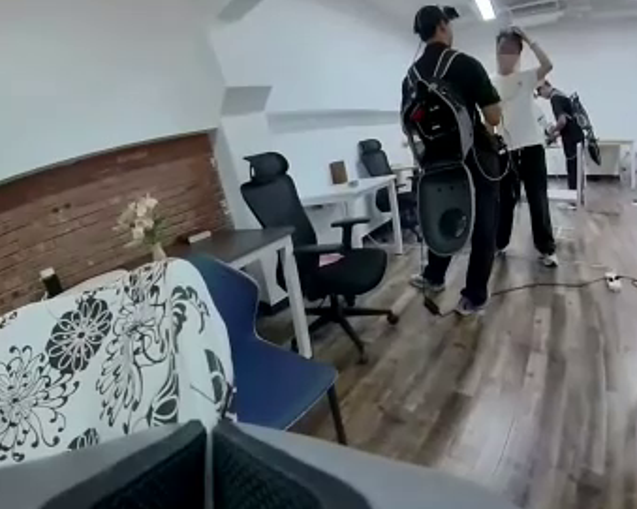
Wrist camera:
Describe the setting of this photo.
It is an indoor office-like room with desks, chairs and wood-look flooring.

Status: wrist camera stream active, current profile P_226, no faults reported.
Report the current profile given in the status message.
The current profile is P_226.

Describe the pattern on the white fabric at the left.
Black floral and swirling designs

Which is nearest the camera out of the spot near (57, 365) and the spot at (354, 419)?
The spot near (57, 365).

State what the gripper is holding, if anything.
The gripper doesn't appear to be holding anything.

